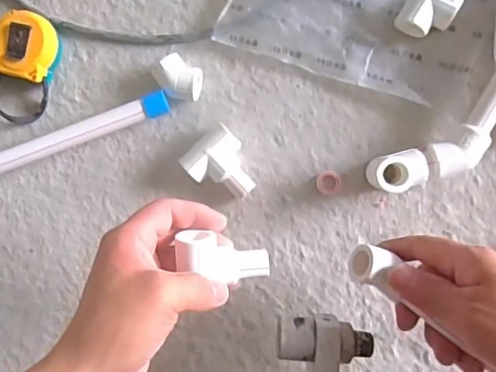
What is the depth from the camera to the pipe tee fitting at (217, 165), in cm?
50.1
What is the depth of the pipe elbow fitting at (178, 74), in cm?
50.5
